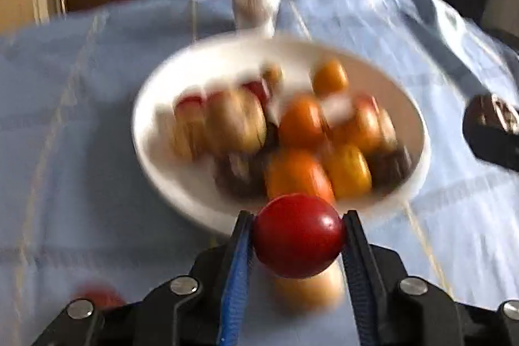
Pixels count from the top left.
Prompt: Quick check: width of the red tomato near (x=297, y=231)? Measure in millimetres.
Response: Approx. 28mm.

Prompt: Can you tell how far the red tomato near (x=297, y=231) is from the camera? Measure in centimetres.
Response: Approx. 10.4cm.

